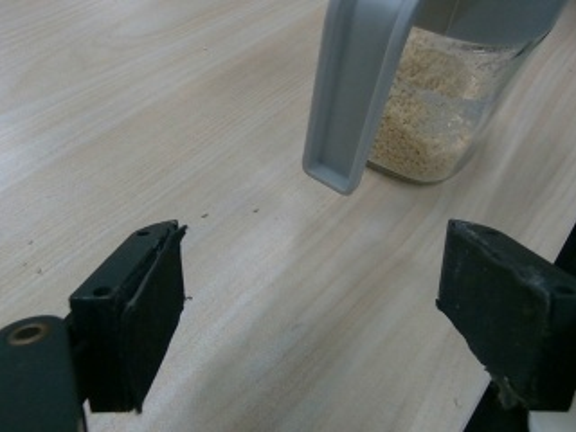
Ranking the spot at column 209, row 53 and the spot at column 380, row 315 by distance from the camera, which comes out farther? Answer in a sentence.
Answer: Comparing how far the spot at column 209, row 53 and the spot at column 380, row 315 are from the camera, the farther is the spot at column 209, row 53.
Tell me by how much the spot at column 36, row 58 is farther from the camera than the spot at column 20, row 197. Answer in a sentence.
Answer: Behind the spot at column 20, row 197, at a greater camera distance, sits the spot at column 36, row 58, by 5.7 cm.
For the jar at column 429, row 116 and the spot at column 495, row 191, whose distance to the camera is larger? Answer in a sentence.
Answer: Of the jar at column 429, row 116 and the spot at column 495, row 191, the camera is farther from the spot at column 495, row 191.
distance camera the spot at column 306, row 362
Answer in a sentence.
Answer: From the viewpoint of this photo, the spot at column 306, row 362 is 12.8 cm away.
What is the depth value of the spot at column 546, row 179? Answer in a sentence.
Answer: From the lens, the spot at column 546, row 179 is about 18.1 cm away.
